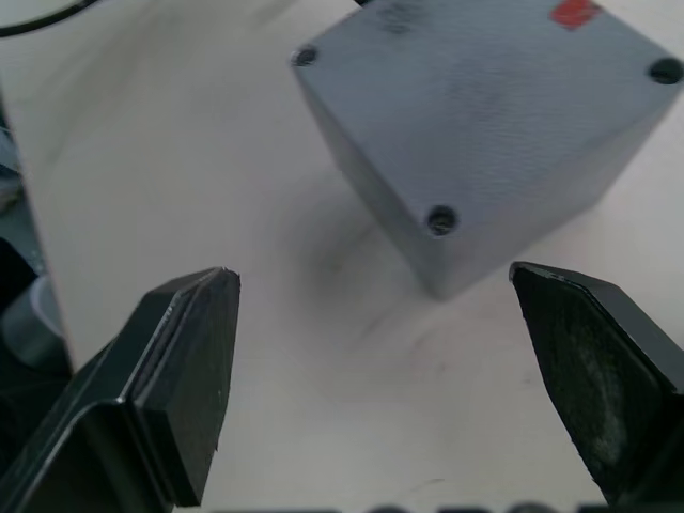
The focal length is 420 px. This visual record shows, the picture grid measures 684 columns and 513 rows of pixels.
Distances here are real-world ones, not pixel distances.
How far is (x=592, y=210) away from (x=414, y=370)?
0.089 meters

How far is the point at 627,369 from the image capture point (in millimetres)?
62

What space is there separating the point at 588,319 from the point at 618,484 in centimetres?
2.6

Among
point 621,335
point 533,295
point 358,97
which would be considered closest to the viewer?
point 621,335

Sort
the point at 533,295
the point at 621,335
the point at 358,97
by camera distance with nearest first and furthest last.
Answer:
the point at 621,335 < the point at 533,295 < the point at 358,97

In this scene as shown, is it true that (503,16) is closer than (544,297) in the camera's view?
No

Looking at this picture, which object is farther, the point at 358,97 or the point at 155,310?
the point at 358,97

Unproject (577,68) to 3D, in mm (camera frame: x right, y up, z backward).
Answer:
(63, 49, -111)

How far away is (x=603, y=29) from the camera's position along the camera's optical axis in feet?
0.370

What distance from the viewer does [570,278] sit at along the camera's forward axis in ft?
0.260

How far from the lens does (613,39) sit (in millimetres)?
111

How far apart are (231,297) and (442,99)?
0.078 m

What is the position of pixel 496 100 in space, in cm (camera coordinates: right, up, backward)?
(4.2, 4.1, -11.3)

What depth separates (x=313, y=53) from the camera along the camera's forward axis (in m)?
0.135

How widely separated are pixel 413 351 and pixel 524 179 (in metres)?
0.074

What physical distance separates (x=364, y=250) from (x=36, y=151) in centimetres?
21.5

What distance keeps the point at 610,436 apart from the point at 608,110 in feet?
0.263

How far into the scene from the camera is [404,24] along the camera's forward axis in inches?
5.06

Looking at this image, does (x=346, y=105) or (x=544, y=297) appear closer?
(x=544, y=297)

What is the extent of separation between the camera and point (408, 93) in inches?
4.72

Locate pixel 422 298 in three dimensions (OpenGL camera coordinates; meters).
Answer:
(0.030, -0.017, -0.158)

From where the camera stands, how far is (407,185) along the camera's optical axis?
0.364 ft

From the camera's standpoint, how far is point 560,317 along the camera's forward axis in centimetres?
8.0
